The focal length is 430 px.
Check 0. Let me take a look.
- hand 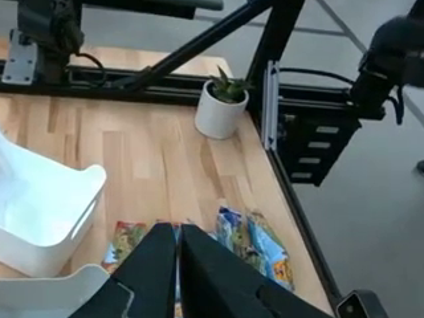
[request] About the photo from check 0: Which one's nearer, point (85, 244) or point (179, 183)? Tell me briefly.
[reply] Pretty sure it's point (85, 244).
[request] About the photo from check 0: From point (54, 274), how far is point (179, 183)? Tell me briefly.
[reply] Straight line: 0.236 metres.
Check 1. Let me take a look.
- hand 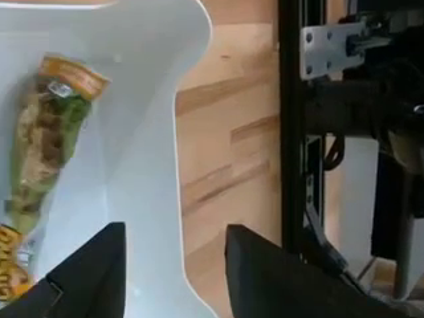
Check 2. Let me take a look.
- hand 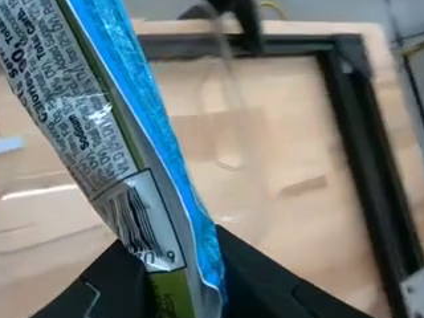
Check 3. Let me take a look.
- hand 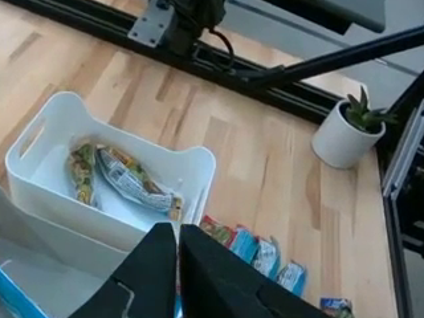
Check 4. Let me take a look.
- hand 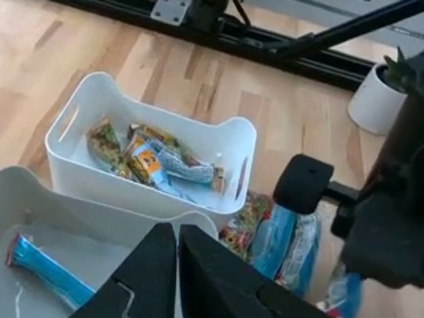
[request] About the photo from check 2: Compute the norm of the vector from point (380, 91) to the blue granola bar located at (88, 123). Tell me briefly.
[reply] I'd say 0.596 metres.
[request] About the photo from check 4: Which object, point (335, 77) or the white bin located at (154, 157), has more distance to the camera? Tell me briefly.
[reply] Point (335, 77) is further away.
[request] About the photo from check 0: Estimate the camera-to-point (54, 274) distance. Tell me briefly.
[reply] Roughly 0.460 metres from the viewpoint.
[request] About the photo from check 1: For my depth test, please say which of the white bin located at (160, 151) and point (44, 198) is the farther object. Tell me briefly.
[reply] It's the white bin located at (160, 151).
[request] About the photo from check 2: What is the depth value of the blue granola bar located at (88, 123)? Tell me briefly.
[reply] It's 0.076 metres away.
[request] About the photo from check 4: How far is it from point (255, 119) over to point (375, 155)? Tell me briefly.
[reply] Roughly 0.170 metres in a straight line.
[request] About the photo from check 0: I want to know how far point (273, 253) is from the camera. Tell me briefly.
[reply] The depth is 0.559 metres.
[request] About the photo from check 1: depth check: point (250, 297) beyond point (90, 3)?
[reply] no
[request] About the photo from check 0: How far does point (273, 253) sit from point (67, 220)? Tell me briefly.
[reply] About 0.263 metres apart.
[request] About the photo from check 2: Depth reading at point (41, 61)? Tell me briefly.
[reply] The camera is 0.075 metres from point (41, 61).
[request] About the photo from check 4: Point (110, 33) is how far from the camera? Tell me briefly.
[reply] Approximately 0.653 metres.
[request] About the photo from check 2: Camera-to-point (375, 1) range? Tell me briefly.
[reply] It's roughly 2.561 metres from the lens.
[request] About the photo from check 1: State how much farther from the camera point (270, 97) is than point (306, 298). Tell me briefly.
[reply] By about 0.363 metres.
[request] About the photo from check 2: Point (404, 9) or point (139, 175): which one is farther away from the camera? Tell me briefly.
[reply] Point (404, 9) is further away.
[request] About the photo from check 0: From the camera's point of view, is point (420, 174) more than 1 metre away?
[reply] yes
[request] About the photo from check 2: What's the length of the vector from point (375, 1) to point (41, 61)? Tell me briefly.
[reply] 2.781 metres or so.
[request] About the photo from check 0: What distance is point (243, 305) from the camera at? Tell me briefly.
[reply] 0.066 metres.
